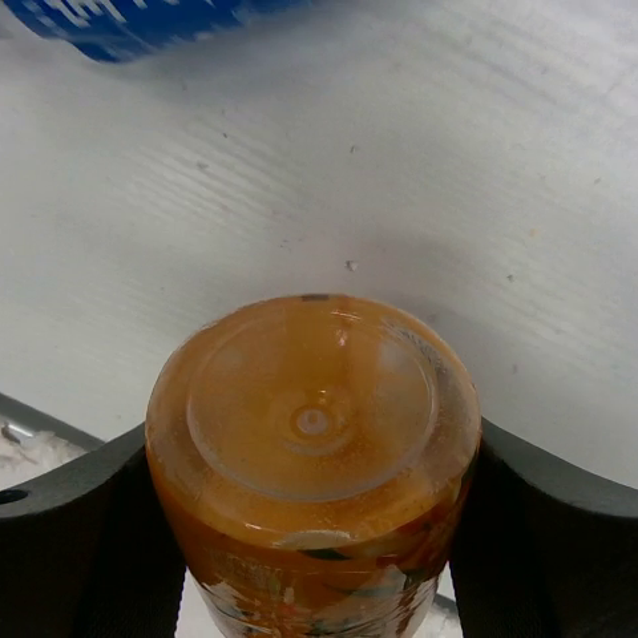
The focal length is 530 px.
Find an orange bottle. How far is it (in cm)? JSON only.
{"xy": [314, 422], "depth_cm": 10.8}
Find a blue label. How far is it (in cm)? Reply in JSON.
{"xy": [109, 29], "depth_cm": 11.4}
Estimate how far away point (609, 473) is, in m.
0.187
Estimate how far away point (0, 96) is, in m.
0.172
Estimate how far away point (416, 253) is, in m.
0.169
